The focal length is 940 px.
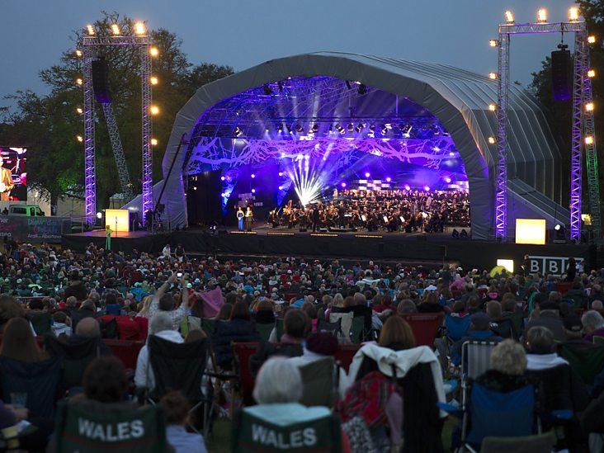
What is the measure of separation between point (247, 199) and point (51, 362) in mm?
34808

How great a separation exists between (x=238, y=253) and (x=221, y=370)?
84.2 feet

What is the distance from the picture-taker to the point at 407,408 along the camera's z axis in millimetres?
6176

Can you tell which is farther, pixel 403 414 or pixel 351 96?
pixel 351 96

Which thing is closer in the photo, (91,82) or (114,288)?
(114,288)

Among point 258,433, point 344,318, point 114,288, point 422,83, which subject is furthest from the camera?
point 422,83

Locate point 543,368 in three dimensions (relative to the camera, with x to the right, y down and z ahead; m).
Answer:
(1.67, 0.98, 6.51)

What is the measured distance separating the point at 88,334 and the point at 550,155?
126 ft

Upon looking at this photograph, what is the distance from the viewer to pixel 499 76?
29377 mm

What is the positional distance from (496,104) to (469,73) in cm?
1314

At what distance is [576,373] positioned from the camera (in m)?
6.67

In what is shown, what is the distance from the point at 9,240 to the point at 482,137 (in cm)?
1706

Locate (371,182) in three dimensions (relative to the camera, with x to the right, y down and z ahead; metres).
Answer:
(3.17, -1.99, 42.58)

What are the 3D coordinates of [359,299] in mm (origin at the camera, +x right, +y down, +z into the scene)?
(668, 855, 10918)

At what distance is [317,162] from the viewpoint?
133 feet

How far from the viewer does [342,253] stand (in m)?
32.6

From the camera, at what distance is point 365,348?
6.15 meters

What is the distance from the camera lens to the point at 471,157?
31140 millimetres

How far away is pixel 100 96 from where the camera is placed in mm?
34648

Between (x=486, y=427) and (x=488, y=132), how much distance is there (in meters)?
28.5

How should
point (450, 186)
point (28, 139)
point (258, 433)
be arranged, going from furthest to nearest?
point (28, 139) → point (450, 186) → point (258, 433)

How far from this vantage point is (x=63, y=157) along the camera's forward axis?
159 feet

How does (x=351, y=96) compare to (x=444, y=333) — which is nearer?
(x=444, y=333)
